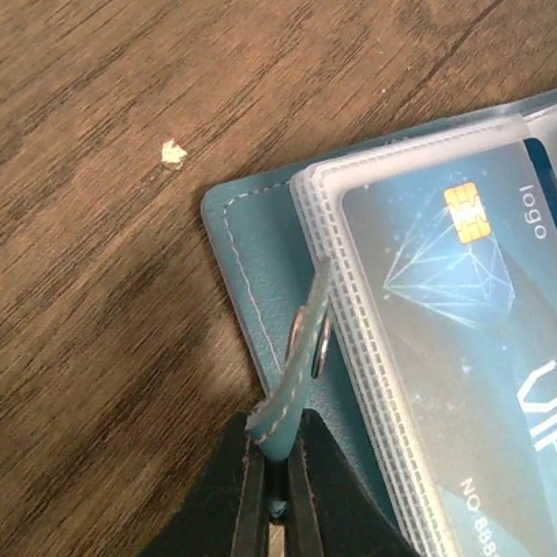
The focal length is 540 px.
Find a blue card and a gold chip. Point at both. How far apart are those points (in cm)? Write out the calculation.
Blue card: at (545, 468), depth ≈ 10.0 cm
Gold chip: at (473, 225), depth ≈ 10.4 cm
Difference in the image plane ≈ 4.8 cm
Depth difference = 10.4 - 10.0 = 0.4 cm
Total distance = sqrt(difference in the image plane^2 + depth difference^2) = sqrt(4.8^2 + 0.4^2) = 4.8 cm
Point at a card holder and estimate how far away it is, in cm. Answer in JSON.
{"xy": [250, 216], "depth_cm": 10.4}
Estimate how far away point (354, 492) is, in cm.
6.3
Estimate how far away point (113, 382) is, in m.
0.095
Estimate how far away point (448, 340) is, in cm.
9.7
